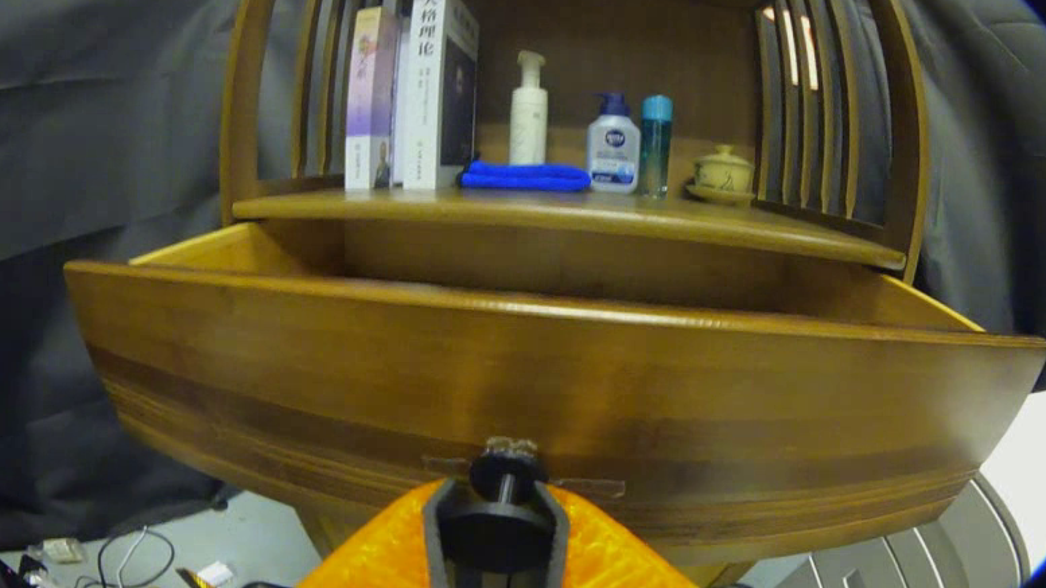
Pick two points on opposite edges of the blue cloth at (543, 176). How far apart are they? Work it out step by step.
Real size: about 13.2 cm
Edges: (462, 173), (589, 179)
Size in pixels = sqrt((589 - 462)^2 + (179 - 173)^2) = 127 px
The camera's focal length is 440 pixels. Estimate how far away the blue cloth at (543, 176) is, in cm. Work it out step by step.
Distance from the camera = focal length * real size / size in pixels = 440 * 13.2 / 127 = 45.7 cm
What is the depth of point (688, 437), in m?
0.148
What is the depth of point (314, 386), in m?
0.165
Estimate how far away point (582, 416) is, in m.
0.150
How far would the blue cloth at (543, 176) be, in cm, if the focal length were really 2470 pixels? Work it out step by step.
Distance from the camera = focal length * real size / size in pixels = 2470 * 13.2 / 127 = 256.7 cm
